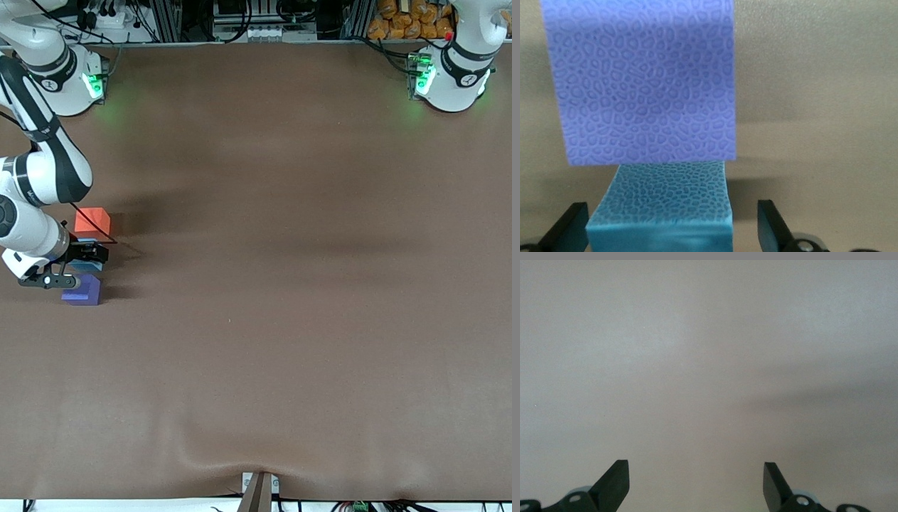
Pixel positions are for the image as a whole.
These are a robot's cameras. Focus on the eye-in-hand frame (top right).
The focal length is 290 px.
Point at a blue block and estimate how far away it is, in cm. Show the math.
Position in the image: (662, 224)
Opposite edges: (587, 224), (731, 223)
Size in pixels = √((731 - 587)² + (224 - 223)²) = 144 px
True size ≈ 5.7 cm
Depth = focal length · true size / size in pixels = 290 · 5.7 / 144 = 11.5 cm
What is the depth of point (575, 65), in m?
0.10
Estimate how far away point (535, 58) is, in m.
0.16
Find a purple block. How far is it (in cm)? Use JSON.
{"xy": [639, 75], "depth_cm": 9.6}
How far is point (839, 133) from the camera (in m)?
0.16
